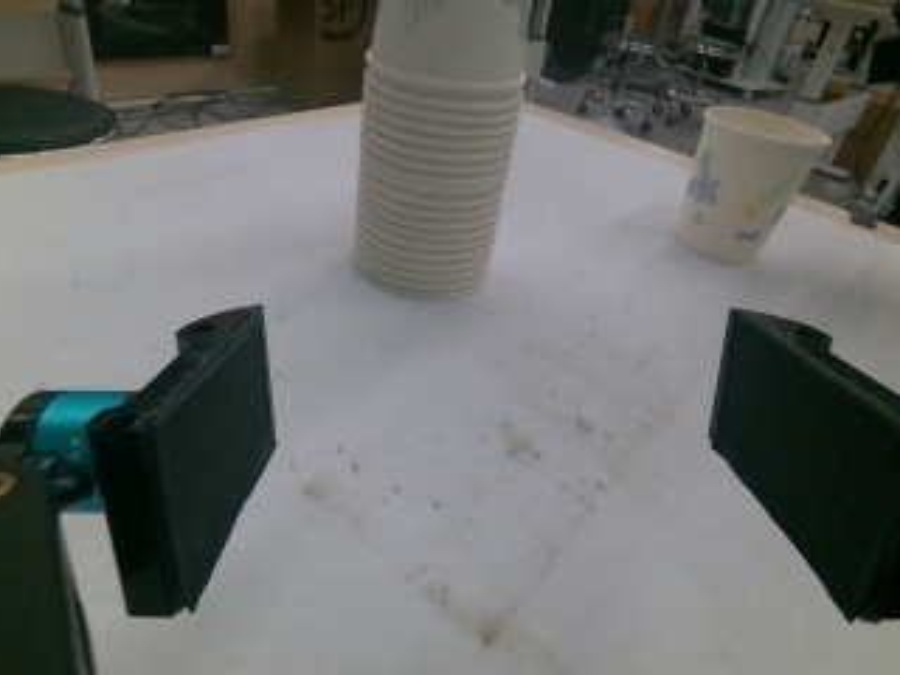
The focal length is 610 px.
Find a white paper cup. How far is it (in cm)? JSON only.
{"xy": [760, 150], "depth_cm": 34.0}
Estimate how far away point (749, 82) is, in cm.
374.9
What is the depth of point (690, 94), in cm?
352.2
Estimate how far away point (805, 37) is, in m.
3.75
